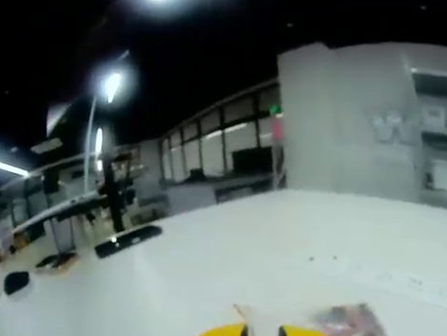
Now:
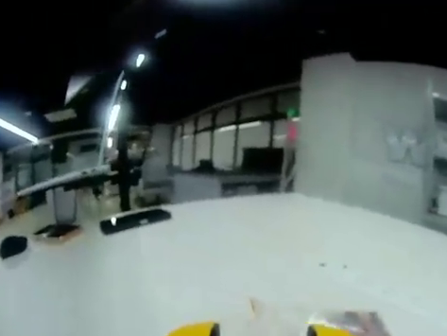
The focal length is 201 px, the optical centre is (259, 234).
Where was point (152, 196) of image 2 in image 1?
[148, 212]
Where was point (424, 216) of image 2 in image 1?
[420, 192]
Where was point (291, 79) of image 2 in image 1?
[268, 76]
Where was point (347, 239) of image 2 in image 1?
[338, 229]
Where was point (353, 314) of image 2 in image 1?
[340, 309]
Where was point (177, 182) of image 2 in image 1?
[170, 195]
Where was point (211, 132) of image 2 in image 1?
[198, 141]
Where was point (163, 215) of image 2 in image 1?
[155, 231]
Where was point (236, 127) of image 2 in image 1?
[222, 132]
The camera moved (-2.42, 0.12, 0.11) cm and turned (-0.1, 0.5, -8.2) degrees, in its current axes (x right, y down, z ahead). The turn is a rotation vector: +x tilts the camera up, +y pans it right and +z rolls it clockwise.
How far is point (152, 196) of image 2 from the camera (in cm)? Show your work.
Match in image 1: (148, 212)
Lens distortion: too large to triangulate
Depth by eye ≈ 262.7 cm
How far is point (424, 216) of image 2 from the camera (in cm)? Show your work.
Match in image 1: (420, 192)
Lens distortion: too large to triangulate
Depth by eye ≈ 166.9 cm
